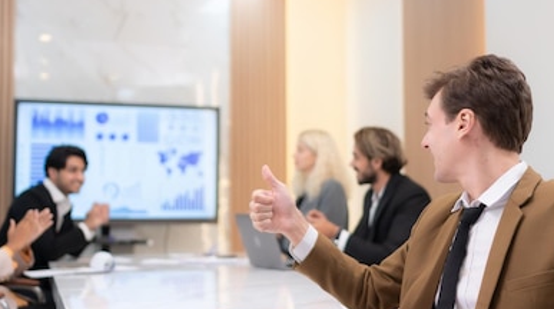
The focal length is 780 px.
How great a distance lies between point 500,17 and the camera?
467cm

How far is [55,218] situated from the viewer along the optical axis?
14.6ft

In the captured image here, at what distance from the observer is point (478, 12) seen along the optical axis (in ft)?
16.4

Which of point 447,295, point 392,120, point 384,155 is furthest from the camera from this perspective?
point 392,120

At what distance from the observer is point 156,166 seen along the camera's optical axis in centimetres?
634

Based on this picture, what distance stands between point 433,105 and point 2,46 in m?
5.07

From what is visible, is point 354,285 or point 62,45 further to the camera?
point 62,45

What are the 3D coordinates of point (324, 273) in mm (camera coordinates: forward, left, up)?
(2049, -124, -315)

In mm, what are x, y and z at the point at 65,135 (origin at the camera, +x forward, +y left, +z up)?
(6196, 1670, 151)

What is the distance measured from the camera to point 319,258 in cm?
204

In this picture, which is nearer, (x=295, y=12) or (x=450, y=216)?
(x=450, y=216)

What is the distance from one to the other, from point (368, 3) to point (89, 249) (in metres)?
3.11

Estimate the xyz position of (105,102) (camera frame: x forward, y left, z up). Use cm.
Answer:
(634, 138, 42)

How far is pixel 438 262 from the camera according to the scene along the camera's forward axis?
5.97 ft

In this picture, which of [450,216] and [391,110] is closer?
[450,216]

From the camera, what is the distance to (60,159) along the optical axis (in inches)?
184

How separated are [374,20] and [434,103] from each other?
15.9 feet

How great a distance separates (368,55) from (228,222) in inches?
73.8

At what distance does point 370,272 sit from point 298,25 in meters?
5.19

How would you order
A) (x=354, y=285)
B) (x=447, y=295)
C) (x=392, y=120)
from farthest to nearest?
1. (x=392, y=120)
2. (x=354, y=285)
3. (x=447, y=295)

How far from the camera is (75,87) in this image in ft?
21.2

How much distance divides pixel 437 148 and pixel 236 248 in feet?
16.4

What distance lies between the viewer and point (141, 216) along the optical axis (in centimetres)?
627
